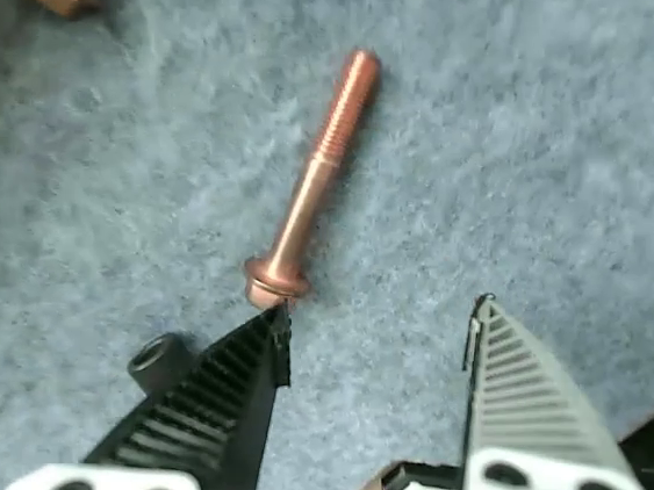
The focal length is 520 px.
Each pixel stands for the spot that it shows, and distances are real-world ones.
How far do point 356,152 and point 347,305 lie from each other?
0.047 m

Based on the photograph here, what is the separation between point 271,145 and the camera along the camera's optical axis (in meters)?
0.145

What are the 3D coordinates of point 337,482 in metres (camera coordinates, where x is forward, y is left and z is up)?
(0.186, -0.004, -0.084)

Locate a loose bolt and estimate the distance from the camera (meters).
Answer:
(309, 184), 0.139 meters

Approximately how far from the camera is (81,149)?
14.7cm

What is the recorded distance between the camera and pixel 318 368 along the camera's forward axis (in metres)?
0.170

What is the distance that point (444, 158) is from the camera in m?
0.144

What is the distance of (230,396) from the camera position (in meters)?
0.099

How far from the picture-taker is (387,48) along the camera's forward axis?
135 millimetres

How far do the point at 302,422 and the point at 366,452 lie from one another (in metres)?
0.025

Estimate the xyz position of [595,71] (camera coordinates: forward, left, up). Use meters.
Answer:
(0.135, -0.068, 0.044)

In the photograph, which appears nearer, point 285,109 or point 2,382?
point 285,109

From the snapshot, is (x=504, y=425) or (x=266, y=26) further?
(x=266, y=26)

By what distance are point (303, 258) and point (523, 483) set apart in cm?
9.2

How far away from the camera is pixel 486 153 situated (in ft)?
0.469

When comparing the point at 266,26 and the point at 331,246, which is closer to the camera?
the point at 266,26

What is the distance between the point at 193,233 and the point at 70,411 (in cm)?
8.2

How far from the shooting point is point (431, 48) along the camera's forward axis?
0.135m
